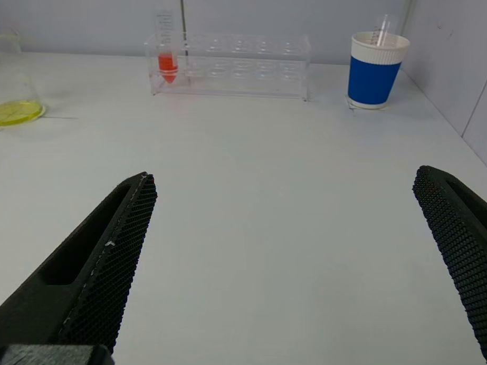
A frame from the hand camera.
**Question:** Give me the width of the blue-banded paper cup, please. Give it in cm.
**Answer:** Approximately 6.3 cm

